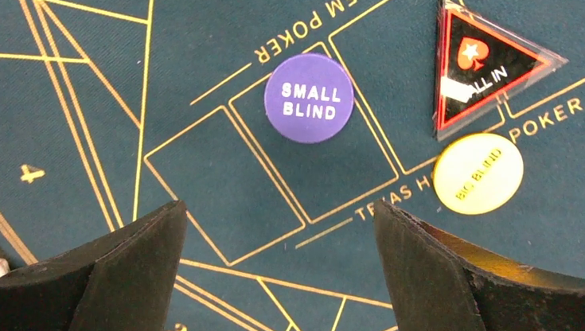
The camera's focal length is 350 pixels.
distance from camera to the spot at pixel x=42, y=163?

Somewhere near 20.6 cm.

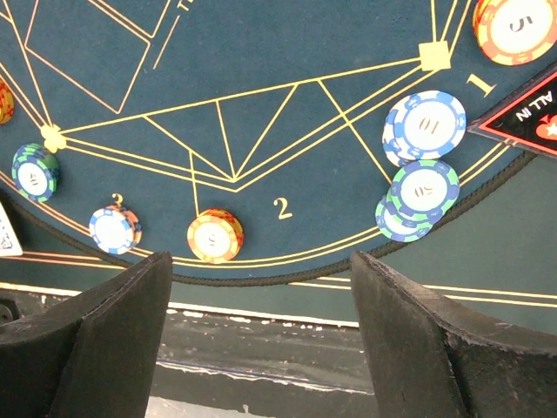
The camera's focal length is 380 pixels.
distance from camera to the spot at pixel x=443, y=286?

Somewhere near 28.9 cm.

